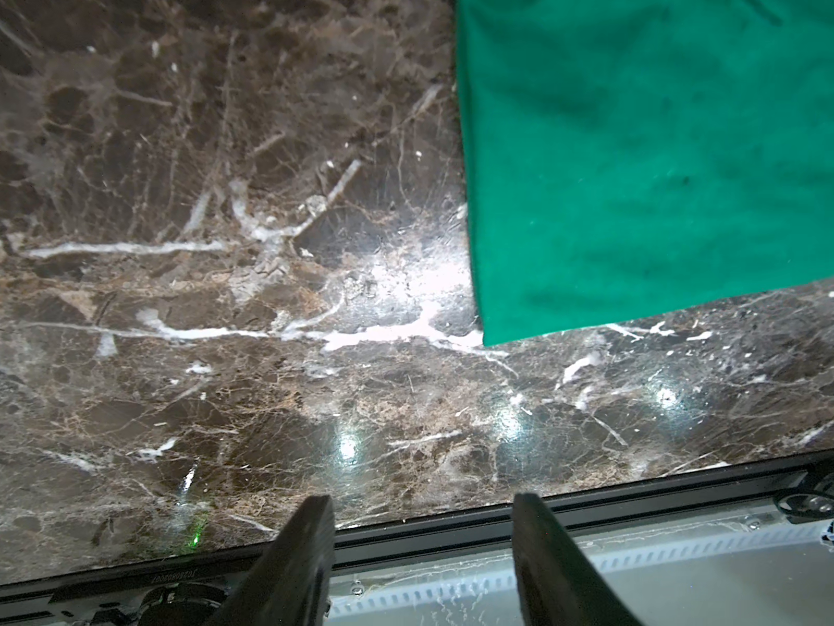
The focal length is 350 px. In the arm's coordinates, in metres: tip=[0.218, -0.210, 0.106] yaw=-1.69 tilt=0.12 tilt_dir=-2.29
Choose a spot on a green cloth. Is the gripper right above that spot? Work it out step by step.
Green cloth: pixel (693, 144)
Going straight down, the gripper lands at: (401, 315)
Error right in the picture ~ 0.124 m
Error up in the picture ~ 0.074 m
Picture right, in the arm's axes = (cos(yaw), sin(yaw)) = (cos(-1.69), sin(-1.69)) = (-0.119, -0.993)
Picture up, in the arm's axes = (-sin(yaw), cos(yaw)) = (0.993, -0.119)
Move = error right * picture right + error up * picture up = 0.124 * (-0.119, -0.993) + 0.074 * (0.993, -0.119) = (0.059, -0.132) m
Target = tip + move = (0.218, -0.210) + (0.059, -0.132) = (0.277, -0.342) m
Distance to move = sqrt(0.059**2 + (-0.132)**2) = 0.145 m
Lined up (within 0.02 m)? 0.145 >= 0.02, so no
